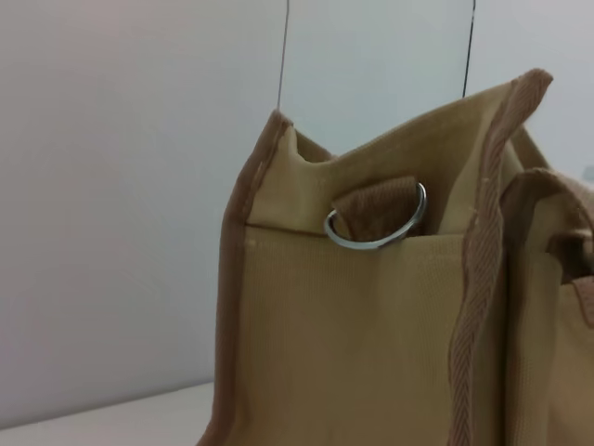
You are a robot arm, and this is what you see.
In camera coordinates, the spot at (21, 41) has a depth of 40.6 centimetres.
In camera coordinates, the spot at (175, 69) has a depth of 48.1 centimetres.
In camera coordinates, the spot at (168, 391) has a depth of 53.3 centimetres.
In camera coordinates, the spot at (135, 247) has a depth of 48.9 centimetres.
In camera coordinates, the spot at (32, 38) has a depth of 41.0 centimetres.
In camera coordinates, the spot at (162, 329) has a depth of 52.2 centimetres.
